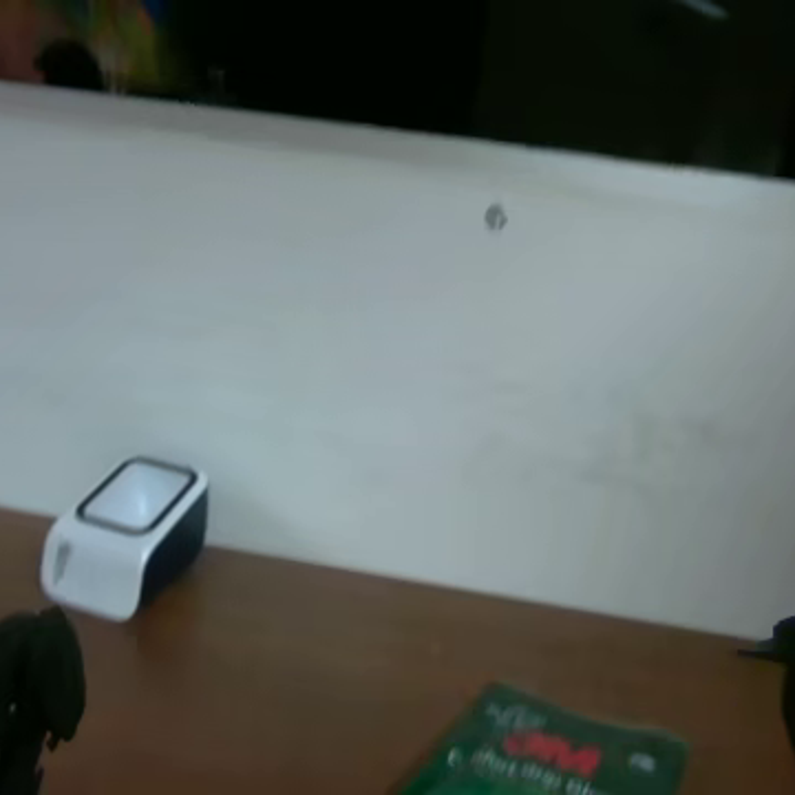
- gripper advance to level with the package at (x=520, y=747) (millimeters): 243
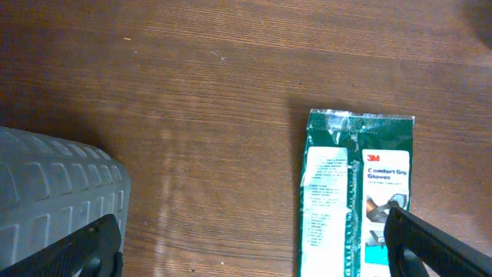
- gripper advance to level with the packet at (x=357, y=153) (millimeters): 191
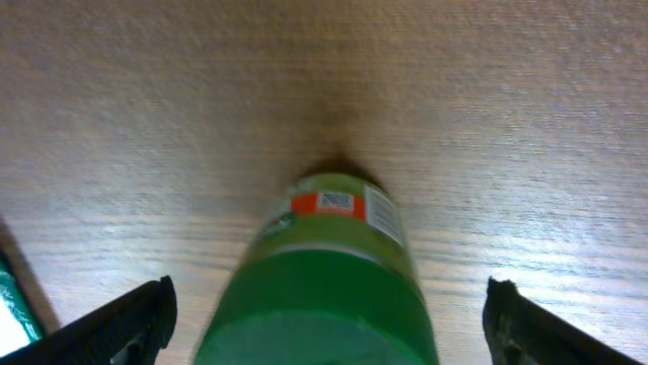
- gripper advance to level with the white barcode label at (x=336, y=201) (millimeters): 30
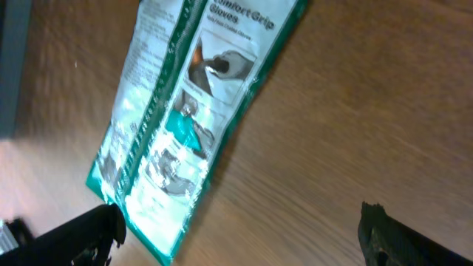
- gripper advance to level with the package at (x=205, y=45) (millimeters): 115
